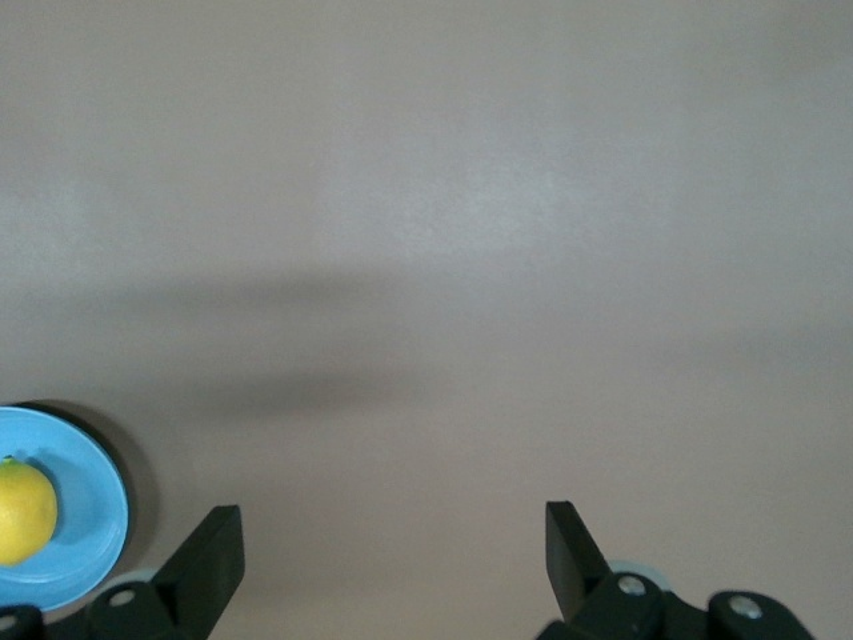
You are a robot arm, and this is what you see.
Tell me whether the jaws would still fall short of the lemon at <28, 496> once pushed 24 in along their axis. nope
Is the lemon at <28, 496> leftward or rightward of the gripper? left
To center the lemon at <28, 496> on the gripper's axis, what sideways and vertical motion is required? left by 13.1 in; down by 4.8 in
